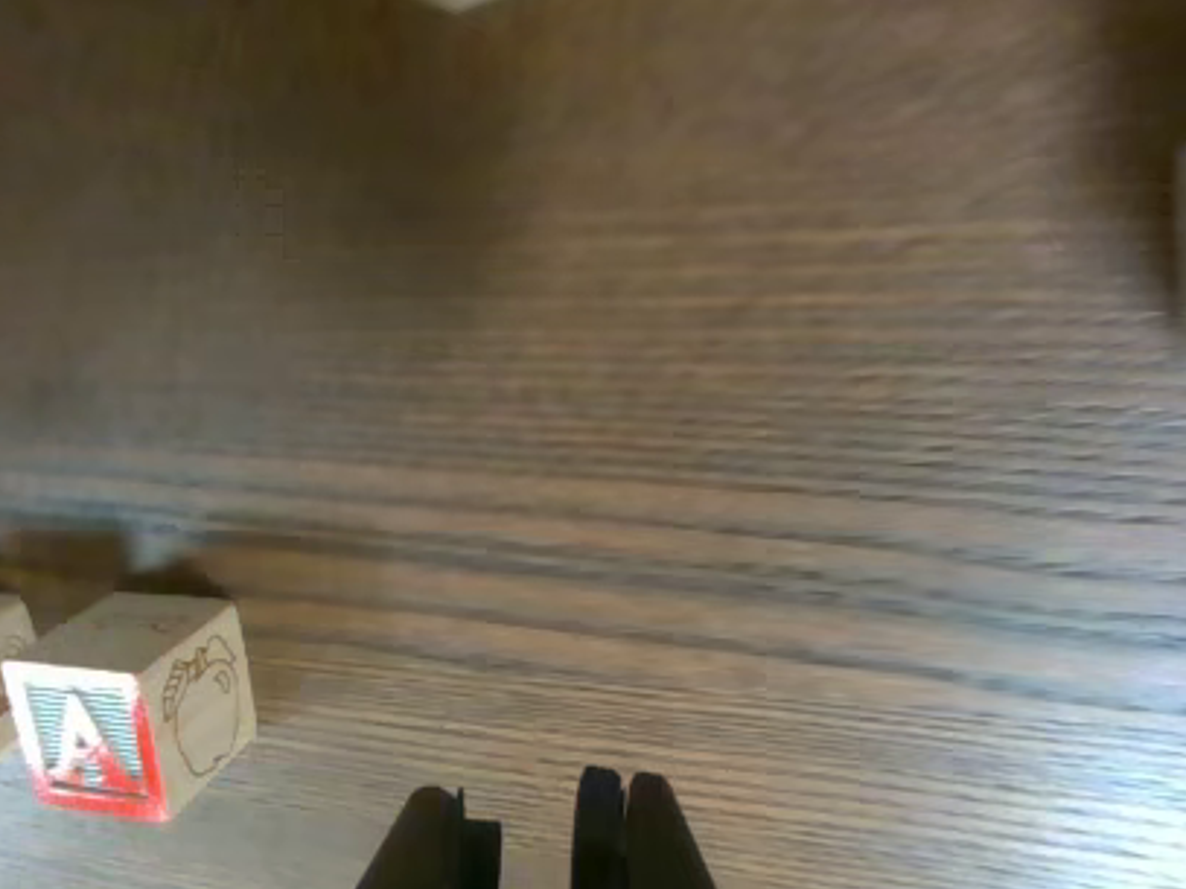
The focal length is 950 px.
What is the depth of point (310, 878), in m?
0.199
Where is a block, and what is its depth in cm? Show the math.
Location: (126, 686)
Edge pixels: (20, 729), (249, 688)
Apparent span = sqrt((249 - 20)^2 + (729 - 688)^2) = 233 px
Real span: about 4.1 cm
Depth = focal length * real span / apparent span = 950 * 4.1 / 233 = 16.7 cm
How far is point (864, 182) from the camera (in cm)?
12.8
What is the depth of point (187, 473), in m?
0.178
